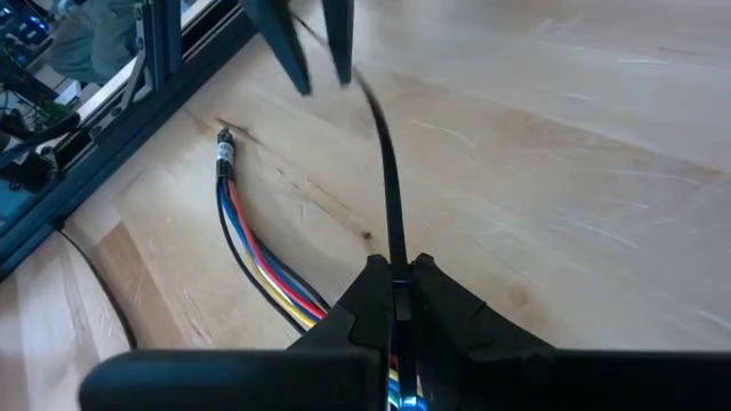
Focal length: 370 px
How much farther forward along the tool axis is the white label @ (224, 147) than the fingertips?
Roughly 14 centimeters ahead of the tips.
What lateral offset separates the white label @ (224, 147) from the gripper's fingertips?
Roughly 10 centimeters to the left for the white label @ (224, 147).
